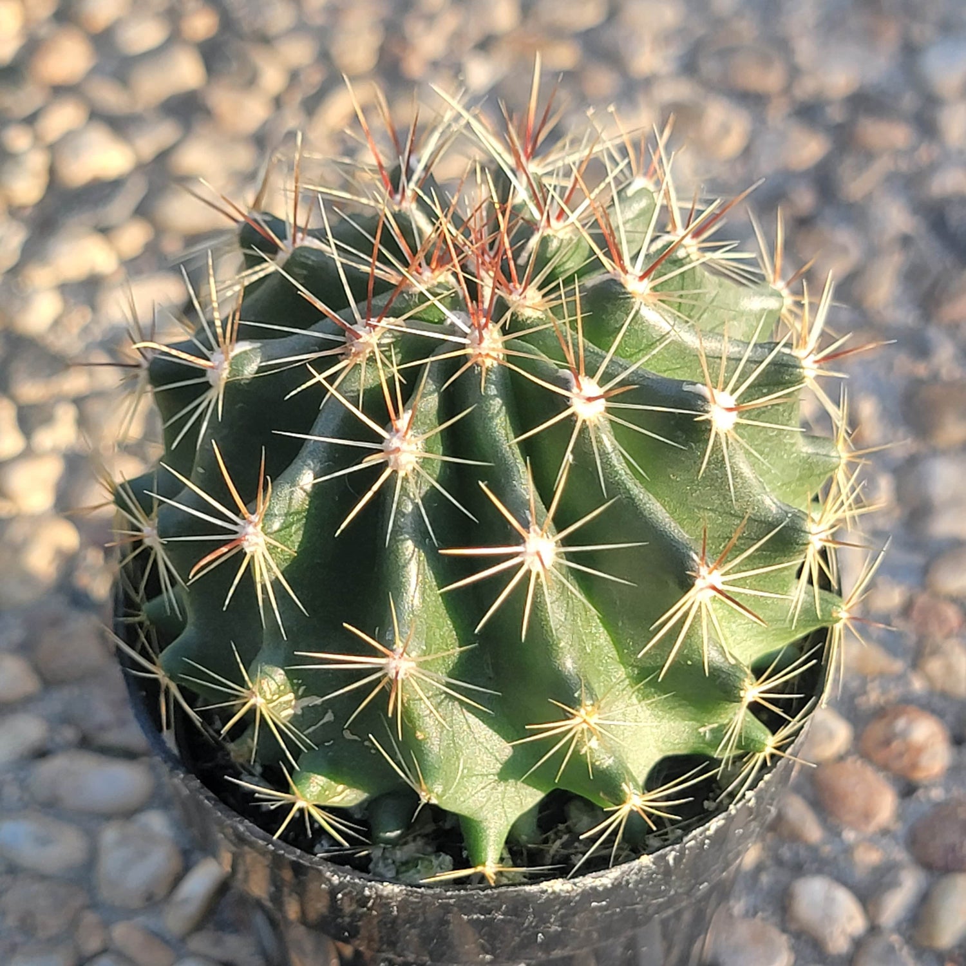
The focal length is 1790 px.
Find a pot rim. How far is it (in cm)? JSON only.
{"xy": [442, 890], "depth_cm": 17.7}
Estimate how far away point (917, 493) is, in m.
0.283
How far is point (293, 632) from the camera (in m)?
0.174
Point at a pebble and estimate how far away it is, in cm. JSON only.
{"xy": [92, 782], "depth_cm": 24.5}
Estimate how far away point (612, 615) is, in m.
0.171
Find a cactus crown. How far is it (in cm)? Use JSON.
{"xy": [490, 510], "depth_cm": 16.8}
